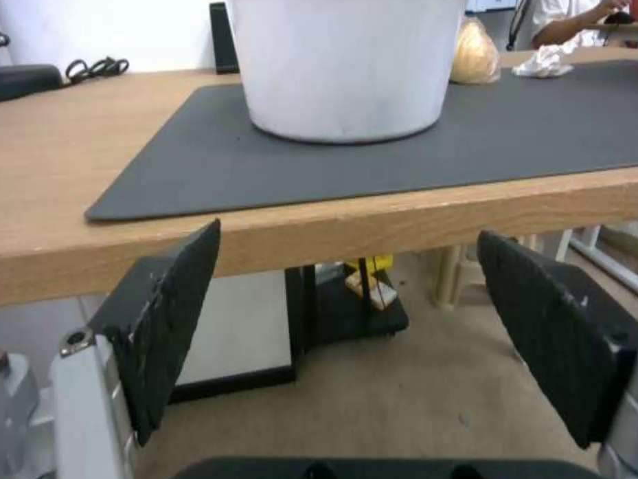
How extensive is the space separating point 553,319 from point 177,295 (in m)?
0.10

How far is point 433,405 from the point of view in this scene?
1.03 metres

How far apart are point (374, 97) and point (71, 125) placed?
33.7 centimetres

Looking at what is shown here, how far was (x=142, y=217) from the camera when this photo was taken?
0.619ft

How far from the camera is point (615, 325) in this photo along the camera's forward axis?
0.08 metres

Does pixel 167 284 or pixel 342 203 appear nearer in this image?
pixel 167 284

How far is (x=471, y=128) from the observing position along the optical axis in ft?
0.97

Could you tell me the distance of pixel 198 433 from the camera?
3.250 feet

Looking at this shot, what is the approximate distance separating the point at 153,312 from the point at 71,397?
23 millimetres

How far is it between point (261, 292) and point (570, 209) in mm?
886

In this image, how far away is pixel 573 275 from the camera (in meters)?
0.09

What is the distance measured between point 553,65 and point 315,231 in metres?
0.49

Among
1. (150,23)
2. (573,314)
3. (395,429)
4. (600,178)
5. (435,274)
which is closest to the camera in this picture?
(573,314)

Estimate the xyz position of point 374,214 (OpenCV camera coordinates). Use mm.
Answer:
(31, -11, 188)

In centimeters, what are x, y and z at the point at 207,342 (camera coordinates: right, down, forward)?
(-34.7, 24.1, 104.2)

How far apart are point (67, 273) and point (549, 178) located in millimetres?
286

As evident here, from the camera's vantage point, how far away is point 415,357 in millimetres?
1177

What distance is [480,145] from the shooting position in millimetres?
262

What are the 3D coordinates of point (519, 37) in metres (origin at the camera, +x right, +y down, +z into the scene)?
(1.202, -0.908, 1.981)

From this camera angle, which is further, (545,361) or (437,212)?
(437,212)

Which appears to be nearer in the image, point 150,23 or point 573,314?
point 573,314

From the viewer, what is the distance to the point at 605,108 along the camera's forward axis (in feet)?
1.12

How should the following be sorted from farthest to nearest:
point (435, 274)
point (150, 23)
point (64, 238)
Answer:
point (435, 274) > point (150, 23) > point (64, 238)
